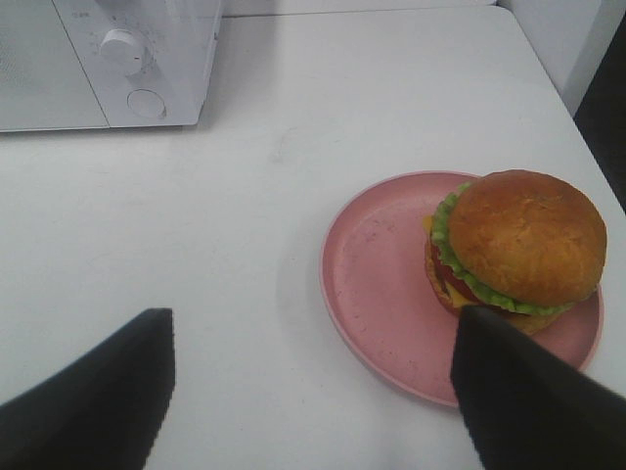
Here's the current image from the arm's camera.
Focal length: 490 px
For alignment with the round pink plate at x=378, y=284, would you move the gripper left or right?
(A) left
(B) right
(B)
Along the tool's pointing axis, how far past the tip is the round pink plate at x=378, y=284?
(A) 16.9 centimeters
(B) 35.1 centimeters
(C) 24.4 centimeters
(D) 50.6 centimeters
(C)
